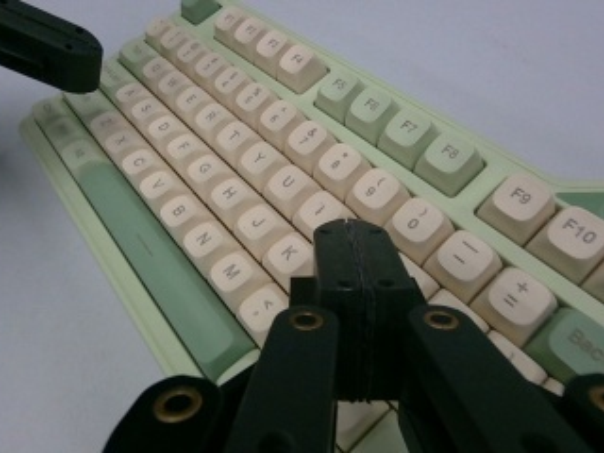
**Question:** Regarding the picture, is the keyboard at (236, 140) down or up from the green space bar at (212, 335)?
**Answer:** up

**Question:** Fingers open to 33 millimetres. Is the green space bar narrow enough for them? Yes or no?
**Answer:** Yes.

